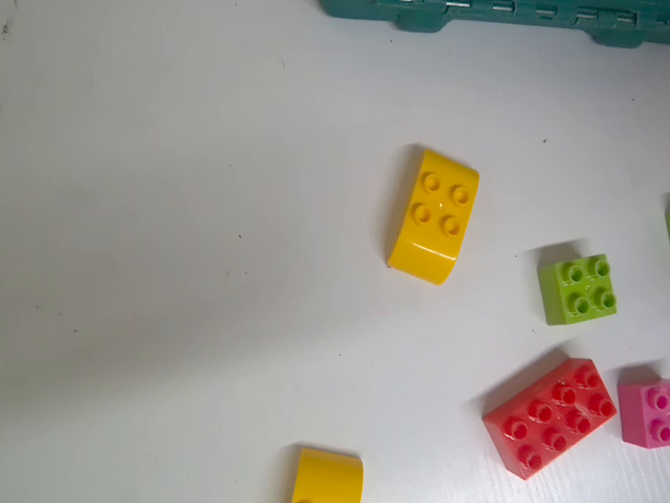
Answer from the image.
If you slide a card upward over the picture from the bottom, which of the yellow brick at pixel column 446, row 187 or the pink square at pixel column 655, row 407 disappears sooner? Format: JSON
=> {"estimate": "the pink square"}
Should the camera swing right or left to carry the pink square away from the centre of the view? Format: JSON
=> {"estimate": "left"}
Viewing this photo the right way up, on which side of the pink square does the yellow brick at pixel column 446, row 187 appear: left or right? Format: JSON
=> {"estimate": "left"}
